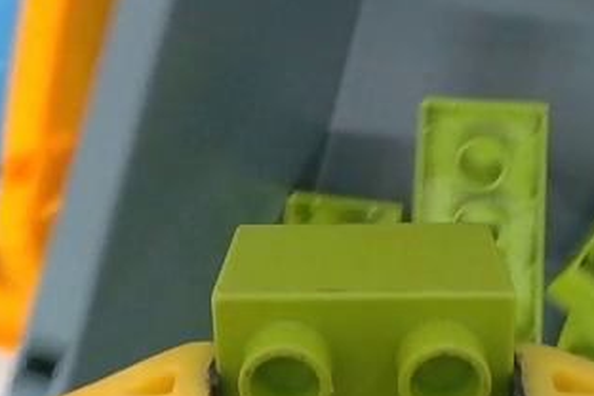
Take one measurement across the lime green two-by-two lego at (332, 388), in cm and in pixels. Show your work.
Real span: about 3.1 cm
Endpoints: (217, 388), (509, 388)
Span in pixels = 509 - 217 = 292 px
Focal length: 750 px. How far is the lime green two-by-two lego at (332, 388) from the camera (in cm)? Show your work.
Distance = focal length * real span / span in pixels = 750 * 3.1 / 292 = 8.0 cm
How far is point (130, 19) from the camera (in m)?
0.123
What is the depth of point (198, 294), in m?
0.159
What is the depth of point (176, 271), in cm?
14.6
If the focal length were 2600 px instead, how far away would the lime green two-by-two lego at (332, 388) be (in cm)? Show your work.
Distance = focal length * real span / span in pixels = 2600 * 3.1 / 292 = 27.6 cm
